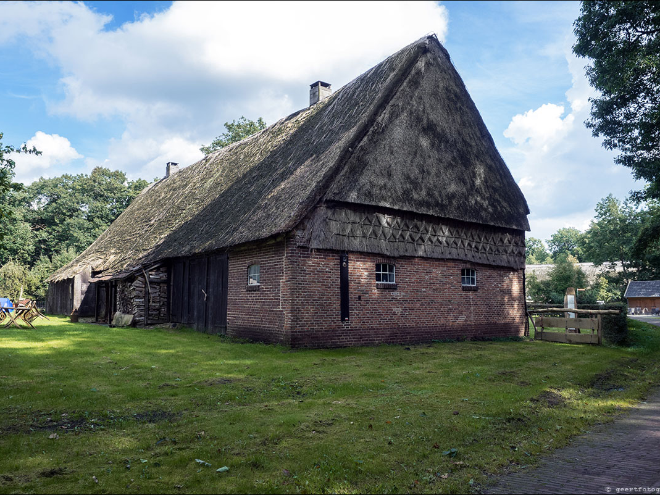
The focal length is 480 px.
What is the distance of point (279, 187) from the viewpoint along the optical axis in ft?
55.1

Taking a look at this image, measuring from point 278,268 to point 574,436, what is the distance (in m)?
9.36

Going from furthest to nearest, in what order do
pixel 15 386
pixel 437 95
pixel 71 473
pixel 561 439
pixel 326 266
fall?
1. pixel 437 95
2. pixel 326 266
3. pixel 15 386
4. pixel 561 439
5. pixel 71 473

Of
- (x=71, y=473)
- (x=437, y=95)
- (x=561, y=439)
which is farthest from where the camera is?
(x=437, y=95)

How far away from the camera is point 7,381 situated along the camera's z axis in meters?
7.79

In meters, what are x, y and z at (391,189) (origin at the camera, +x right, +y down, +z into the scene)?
(2.00, -1.89, 15.67)

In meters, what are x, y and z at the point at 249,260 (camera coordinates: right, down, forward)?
(-2.65, 0.41, 15.82)

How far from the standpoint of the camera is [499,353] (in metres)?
14.1

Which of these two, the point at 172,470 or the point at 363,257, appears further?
the point at 363,257

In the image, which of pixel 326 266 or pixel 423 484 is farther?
pixel 326 266

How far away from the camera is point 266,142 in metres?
23.0

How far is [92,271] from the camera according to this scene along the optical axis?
26.8 meters

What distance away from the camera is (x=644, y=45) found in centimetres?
1411

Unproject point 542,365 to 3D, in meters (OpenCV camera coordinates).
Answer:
(5.39, 3.00, 12.14)

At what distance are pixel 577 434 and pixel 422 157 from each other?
11.9 meters

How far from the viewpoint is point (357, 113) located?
17.1m

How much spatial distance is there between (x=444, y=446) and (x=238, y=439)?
253cm

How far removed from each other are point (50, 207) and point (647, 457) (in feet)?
185

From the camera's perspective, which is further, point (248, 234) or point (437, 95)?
point (437, 95)

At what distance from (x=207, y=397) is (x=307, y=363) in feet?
12.3

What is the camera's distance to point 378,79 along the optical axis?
18588 millimetres

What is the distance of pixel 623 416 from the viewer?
7384mm

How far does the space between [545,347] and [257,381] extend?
11.0 metres
